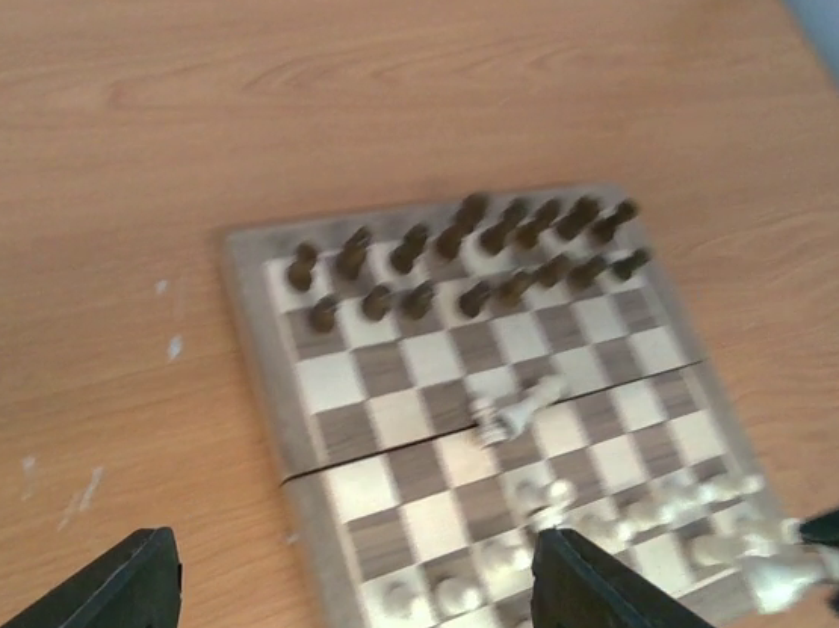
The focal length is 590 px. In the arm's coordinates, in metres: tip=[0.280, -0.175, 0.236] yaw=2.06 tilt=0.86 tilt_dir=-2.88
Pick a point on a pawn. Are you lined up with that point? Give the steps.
Pawn: pixel (377, 304)
Spot straight below the gripper: (244, 588)
Offset right in the picture ≈ 0.057 m
Offset up in the picture ≈ 0.144 m
Picture right, in the arm's axes = (cos(yaw), sin(yaw)) = (cos(2.06), sin(2.06)) = (-0.470, 0.883)
Picture up, in the arm's axes = (-sin(yaw), cos(yaw)) = (-0.883, -0.470)
Move = offset right × picture right + offset up × picture up = 0.057 × (-0.470, 0.883) + 0.144 × (-0.883, -0.470) = (-0.154, -0.017) m
Goal = tip + move = (0.280, -0.175) + (-0.154, -0.017) = (0.126, -0.192) m
Distance to move = √((-0.154)² + (-0.017)²) = 0.155 m
Lined up (within 0.02 m)? 0.155 ≥ 0.02, so no
